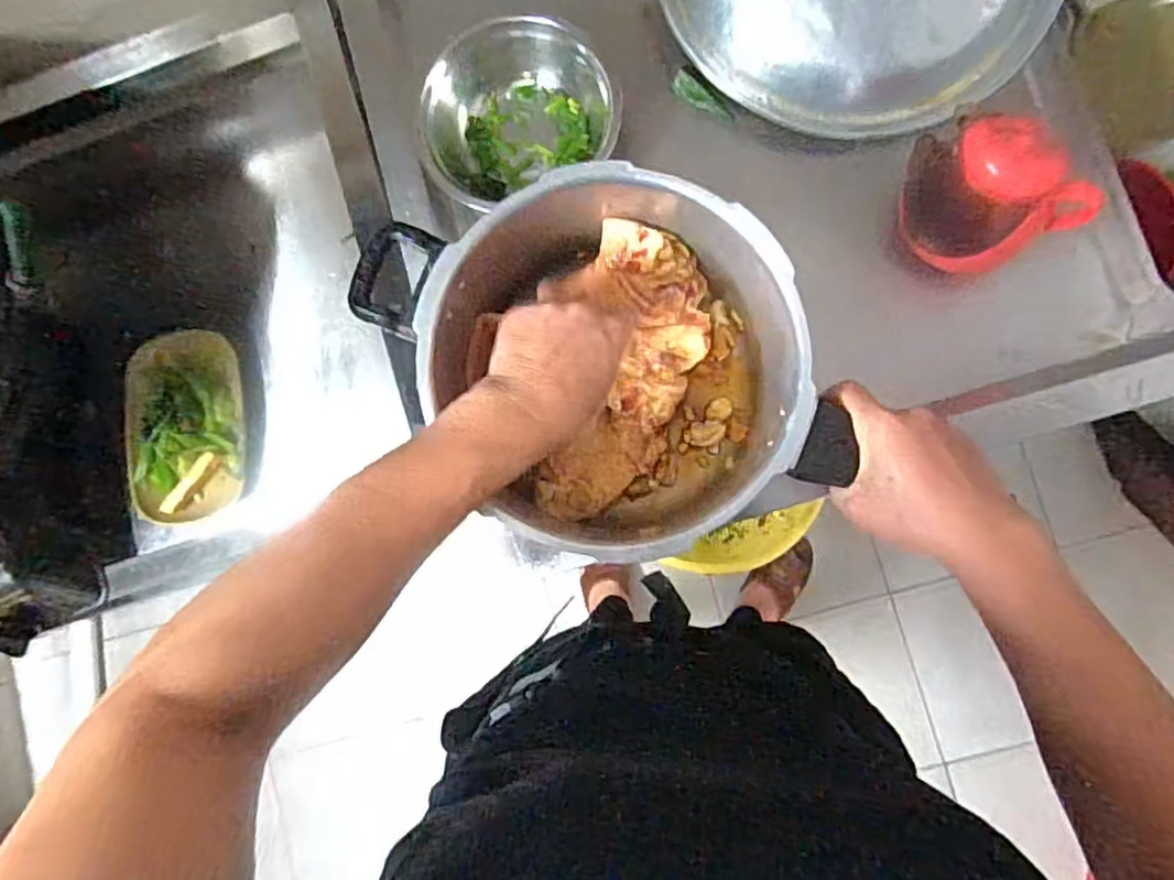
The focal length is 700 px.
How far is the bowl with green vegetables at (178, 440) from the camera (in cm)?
73.5
